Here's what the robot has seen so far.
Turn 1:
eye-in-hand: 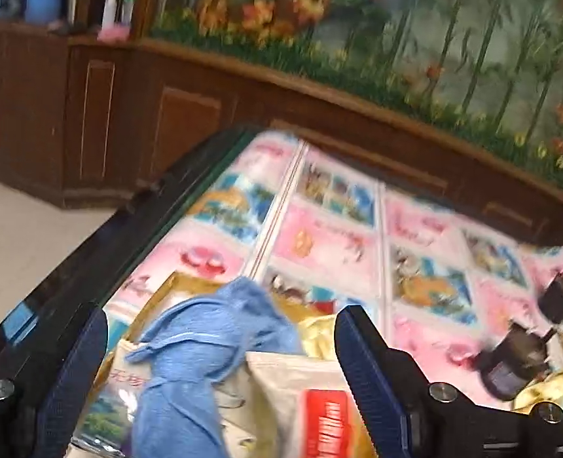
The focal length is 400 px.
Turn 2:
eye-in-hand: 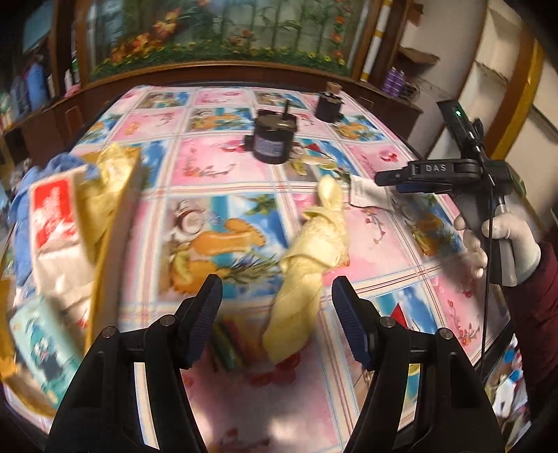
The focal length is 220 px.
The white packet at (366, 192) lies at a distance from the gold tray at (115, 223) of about 303 mm.
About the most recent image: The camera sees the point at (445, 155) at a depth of 1037 mm.
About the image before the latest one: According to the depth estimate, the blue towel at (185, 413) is 208 mm from the camera.
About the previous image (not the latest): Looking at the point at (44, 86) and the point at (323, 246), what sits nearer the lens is the point at (323, 246).
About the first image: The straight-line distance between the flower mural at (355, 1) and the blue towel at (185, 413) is 1324 mm.
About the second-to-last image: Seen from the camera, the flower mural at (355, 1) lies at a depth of 1174 mm.
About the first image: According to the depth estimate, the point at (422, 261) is 537 mm from the camera.
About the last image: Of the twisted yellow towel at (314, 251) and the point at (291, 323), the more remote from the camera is the twisted yellow towel at (314, 251).
